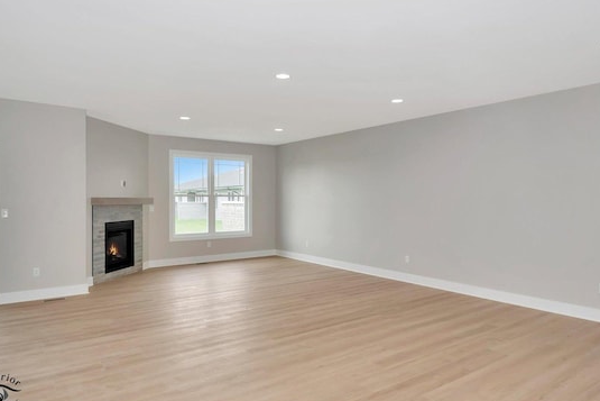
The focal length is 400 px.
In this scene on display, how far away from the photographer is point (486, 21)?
109 inches

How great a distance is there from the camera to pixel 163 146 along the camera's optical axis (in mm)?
8029

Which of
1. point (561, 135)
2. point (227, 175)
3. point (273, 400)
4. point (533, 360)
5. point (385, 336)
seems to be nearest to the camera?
point (273, 400)

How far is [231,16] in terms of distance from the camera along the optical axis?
8.91 feet

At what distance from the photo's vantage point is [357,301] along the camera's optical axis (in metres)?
5.20

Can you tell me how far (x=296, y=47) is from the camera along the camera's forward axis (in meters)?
3.28

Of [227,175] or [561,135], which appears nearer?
[561,135]

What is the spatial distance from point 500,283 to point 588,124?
7.26 ft

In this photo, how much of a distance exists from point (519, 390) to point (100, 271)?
6.10 metres

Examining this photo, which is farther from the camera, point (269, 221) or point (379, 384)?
point (269, 221)

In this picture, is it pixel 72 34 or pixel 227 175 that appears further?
pixel 227 175

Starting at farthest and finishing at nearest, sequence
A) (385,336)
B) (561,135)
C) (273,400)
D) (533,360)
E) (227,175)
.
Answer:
(227,175) → (561,135) → (385,336) → (533,360) → (273,400)

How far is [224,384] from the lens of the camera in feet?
9.51

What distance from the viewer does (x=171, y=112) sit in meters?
5.90

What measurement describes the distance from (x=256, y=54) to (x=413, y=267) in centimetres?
433

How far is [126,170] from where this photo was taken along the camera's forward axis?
7189mm

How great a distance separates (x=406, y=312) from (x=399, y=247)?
6.60 ft

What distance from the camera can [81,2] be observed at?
8.40 feet

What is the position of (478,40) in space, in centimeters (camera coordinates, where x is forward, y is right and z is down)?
(310, 143, -127)

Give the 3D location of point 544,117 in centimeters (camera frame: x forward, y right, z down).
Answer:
(470, 299, -101)

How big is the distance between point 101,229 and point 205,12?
501cm

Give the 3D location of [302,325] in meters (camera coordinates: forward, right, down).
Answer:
(4.24, 0.03, 1.33)

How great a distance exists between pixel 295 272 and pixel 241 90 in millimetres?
3770
